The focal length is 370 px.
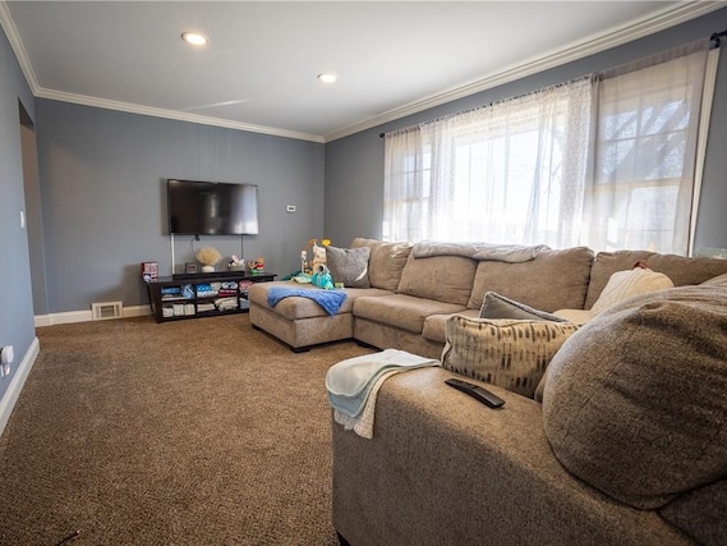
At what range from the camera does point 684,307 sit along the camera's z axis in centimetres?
56

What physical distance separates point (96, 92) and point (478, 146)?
154 inches

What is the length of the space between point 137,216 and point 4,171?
2.11 metres

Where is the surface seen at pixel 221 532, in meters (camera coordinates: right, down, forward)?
(-0.50, 0.92, 1.32)

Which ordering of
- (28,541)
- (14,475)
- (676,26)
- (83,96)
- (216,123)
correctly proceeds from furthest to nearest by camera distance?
(216,123) > (83,96) > (676,26) > (14,475) > (28,541)

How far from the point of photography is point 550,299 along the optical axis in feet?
8.45

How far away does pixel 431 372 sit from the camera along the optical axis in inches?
42.9

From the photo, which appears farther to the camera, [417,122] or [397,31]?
[417,122]

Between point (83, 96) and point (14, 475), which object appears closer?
point (14, 475)

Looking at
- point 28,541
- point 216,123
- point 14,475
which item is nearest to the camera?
point 28,541

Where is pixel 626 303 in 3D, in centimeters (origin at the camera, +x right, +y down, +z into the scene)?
(57, 7, 79)

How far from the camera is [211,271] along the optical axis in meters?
4.62

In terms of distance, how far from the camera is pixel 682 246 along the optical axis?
7.65 ft

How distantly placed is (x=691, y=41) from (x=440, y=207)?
217 centimetres

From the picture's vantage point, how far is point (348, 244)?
5.30 meters

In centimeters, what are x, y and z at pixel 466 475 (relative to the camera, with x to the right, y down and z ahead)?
(22, 44, 80)

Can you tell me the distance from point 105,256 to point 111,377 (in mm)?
2221

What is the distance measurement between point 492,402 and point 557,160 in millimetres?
2676

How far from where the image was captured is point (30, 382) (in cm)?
254

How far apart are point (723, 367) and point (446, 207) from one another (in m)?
3.46

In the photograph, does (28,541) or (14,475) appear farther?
(14,475)

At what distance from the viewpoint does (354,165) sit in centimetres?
512

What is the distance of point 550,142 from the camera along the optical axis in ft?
9.71
